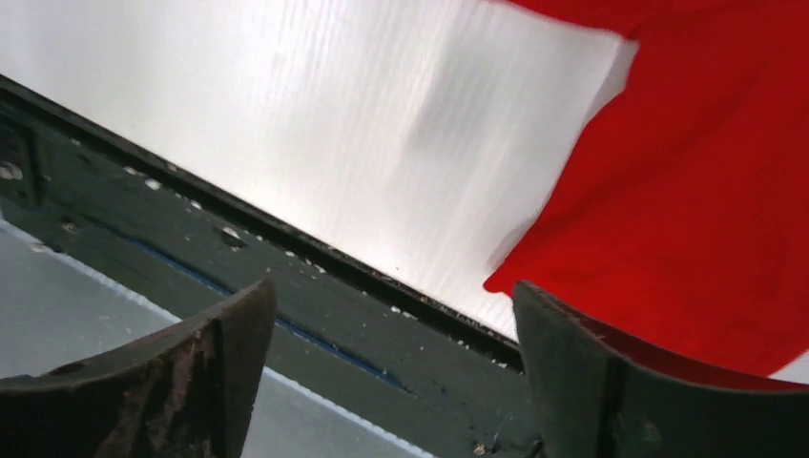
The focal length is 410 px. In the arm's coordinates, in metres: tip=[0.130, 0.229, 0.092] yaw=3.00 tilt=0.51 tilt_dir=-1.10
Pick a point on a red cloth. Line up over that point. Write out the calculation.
Red cloth: pixel (664, 243)
Where the gripper would land: (443, 205)
Error right in the picture ≈ 0.108 m
Error up in the picture ≈ -0.004 m
Picture right, in the arm's axes = (cos(yaw), sin(yaw)) = (cos(3.00), sin(3.00)) = (-0.990, 0.141)
Picture up, in the arm's axes = (-sin(yaw), cos(yaw)) = (-0.141, -0.990)
Move = error right × picture right + error up × picture up = 0.108 × (-0.990, 0.141) + (-0.004) × (-0.141, -0.990) = (-0.106, 0.019) m
New position = tip + move = (0.130, 0.229) + (-0.106, 0.019) = (0.024, 0.248) m
Length of the move = √((-0.106)² + 0.019²) = 0.108 m
Lined up already (within 0.02 m)? 0.108 ≥ 0.02, so no
